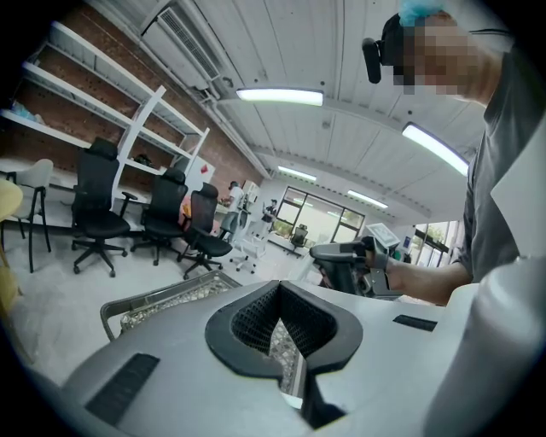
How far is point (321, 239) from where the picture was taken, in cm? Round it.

274 cm

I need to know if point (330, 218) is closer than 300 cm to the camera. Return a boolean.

False

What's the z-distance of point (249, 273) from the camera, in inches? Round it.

84 in

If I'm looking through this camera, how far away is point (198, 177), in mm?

2063 mm

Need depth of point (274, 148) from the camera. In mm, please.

3510 mm

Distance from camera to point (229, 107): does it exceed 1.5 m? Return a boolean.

True

